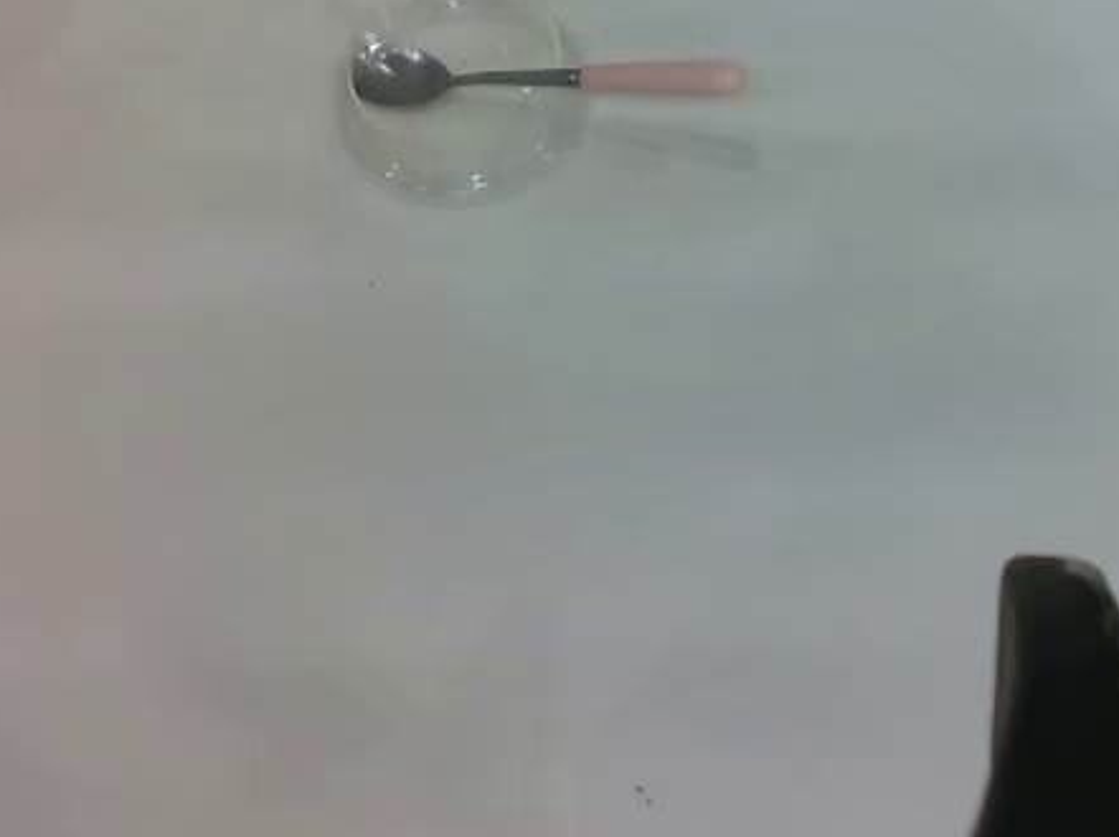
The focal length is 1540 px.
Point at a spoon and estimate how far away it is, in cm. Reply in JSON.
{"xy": [397, 77], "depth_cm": 54.0}
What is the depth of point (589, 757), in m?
0.440
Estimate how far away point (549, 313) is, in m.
0.504
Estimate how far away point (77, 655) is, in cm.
44.7
